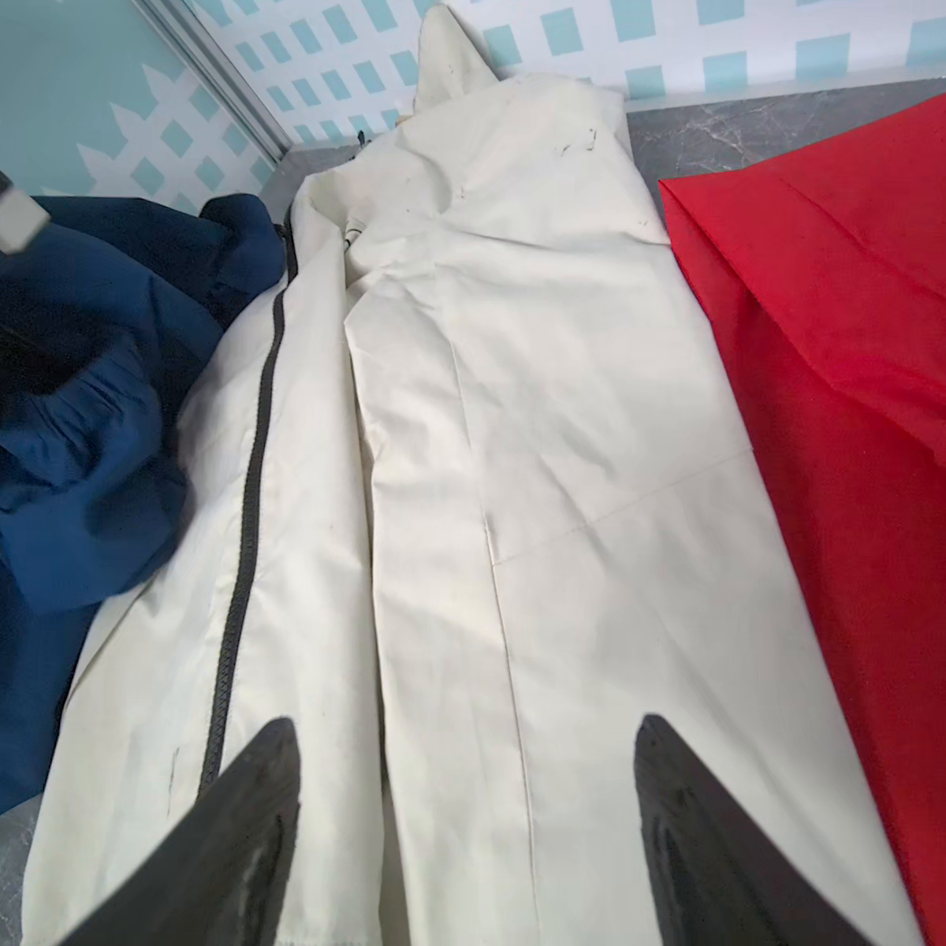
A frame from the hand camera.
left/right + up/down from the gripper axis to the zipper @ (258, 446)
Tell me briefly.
You'd move 126 mm left and 46 mm down.
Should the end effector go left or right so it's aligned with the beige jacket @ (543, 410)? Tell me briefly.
Right.
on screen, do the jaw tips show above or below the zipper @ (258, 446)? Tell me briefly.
The jaw tips appear below the zipper @ (258, 446) in the picture.
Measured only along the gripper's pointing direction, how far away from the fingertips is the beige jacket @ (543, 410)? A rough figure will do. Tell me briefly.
I'd say 164 mm.
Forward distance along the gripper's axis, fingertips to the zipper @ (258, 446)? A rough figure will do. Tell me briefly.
Around 220 mm to go.
